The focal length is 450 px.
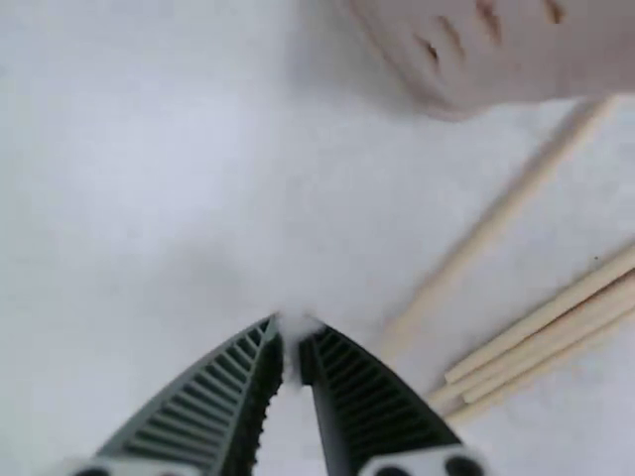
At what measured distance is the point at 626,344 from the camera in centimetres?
16.6

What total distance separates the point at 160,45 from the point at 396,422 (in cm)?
11.4

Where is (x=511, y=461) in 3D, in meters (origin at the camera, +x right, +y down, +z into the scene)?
(0.085, 0.096, 0.189)

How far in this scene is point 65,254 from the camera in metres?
0.153

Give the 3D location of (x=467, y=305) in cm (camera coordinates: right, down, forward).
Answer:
(5.6, 2.5, 15.9)

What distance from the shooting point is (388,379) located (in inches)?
3.95

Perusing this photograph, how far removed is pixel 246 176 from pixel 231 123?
1.6 centimetres

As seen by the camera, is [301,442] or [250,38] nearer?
[250,38]

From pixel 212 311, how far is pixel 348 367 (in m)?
0.069

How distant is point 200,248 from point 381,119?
71 mm

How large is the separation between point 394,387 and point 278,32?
96mm

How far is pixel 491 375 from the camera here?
0.170 metres

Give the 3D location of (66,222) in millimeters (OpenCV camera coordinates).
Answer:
(-79, -4, 149)

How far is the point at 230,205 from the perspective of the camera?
0.145 meters

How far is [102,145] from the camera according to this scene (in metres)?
0.139

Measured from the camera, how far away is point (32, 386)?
177mm

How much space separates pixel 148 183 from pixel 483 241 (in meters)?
0.109

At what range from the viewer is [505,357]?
0.166 meters

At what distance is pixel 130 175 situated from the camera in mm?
142
